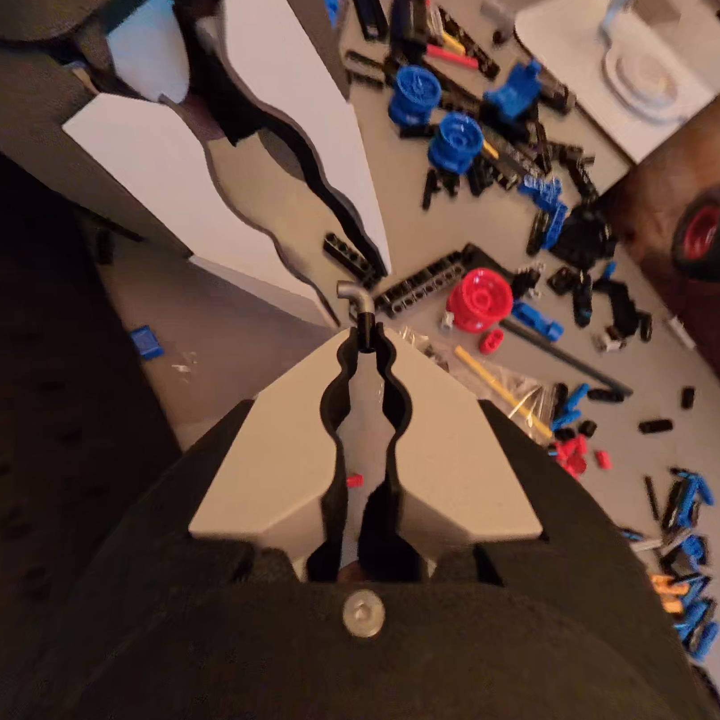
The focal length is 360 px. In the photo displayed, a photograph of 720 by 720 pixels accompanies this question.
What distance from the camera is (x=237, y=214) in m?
0.120

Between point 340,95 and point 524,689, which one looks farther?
point 340,95

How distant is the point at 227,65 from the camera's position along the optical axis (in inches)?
4.08

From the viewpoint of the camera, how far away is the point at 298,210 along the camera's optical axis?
0.206 m

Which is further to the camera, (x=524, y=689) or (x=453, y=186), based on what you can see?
(x=453, y=186)

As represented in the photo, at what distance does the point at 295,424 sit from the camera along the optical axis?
0.086 m

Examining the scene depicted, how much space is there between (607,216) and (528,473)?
0.884 feet

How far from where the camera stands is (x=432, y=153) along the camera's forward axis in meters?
0.235

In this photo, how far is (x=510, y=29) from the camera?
29.9 cm

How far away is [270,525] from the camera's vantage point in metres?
0.064

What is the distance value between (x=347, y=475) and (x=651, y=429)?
187 millimetres

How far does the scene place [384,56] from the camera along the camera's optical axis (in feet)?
0.853

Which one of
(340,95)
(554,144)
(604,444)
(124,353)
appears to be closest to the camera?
(340,95)

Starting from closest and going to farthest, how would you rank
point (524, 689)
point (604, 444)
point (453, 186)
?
point (524, 689) → point (604, 444) → point (453, 186)

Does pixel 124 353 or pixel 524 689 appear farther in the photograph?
pixel 124 353

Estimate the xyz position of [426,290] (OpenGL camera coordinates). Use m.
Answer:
(0.038, 0.039, -0.204)

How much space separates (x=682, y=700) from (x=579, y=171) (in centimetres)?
30.7

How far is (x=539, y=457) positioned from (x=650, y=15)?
21.63 inches

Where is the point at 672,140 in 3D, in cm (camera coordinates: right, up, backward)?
(18.7, 13.1, -21.3)

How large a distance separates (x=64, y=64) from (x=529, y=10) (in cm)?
38.7

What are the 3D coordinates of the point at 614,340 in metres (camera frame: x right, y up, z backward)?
(0.164, 0.013, -0.228)

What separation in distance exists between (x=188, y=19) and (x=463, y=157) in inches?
6.60

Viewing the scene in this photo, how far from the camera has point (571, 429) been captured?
19.6 cm
